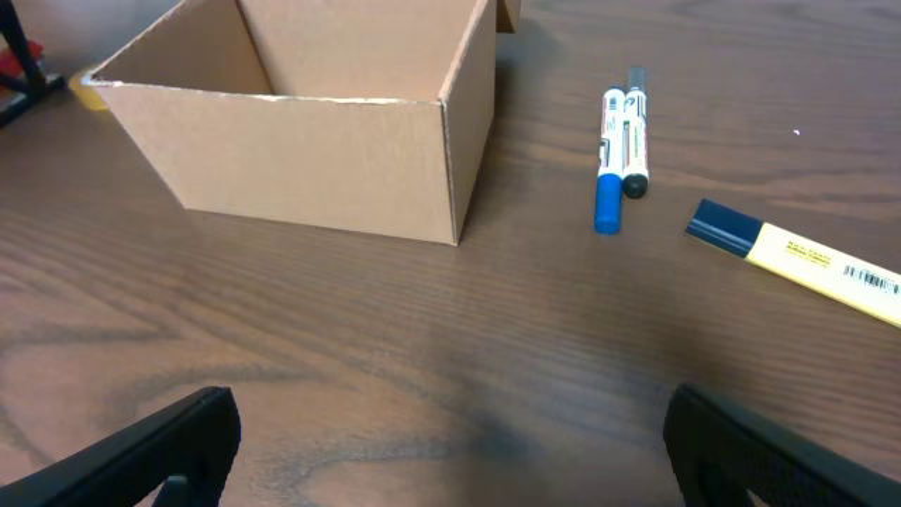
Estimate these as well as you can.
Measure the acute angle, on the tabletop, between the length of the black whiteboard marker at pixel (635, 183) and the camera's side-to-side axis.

76 degrees

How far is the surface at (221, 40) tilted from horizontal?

89 degrees

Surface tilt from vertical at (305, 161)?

4 degrees

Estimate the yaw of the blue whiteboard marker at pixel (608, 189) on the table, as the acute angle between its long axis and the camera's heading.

19 degrees

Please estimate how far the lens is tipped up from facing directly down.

39 degrees

